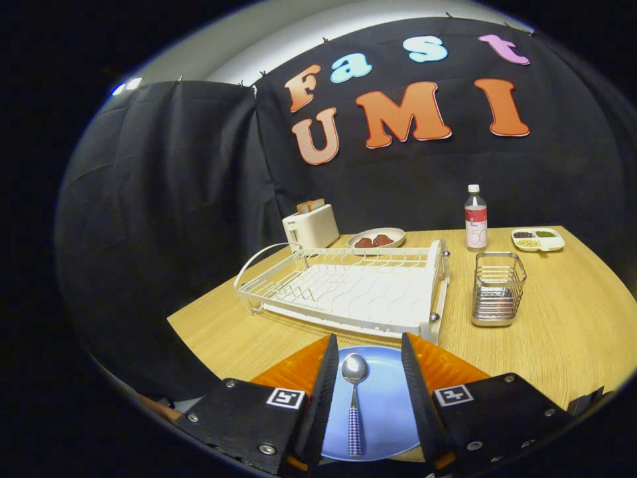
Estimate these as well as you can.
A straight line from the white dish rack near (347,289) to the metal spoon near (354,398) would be 27.7 cm long.
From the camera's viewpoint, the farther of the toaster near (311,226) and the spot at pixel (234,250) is the spot at pixel (234,250).
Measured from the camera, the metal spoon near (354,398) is 18.1 cm away.
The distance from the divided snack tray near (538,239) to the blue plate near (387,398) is 56.8 cm.
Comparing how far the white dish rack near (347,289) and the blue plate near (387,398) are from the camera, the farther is the white dish rack.
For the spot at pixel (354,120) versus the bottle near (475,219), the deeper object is the spot at pixel (354,120).
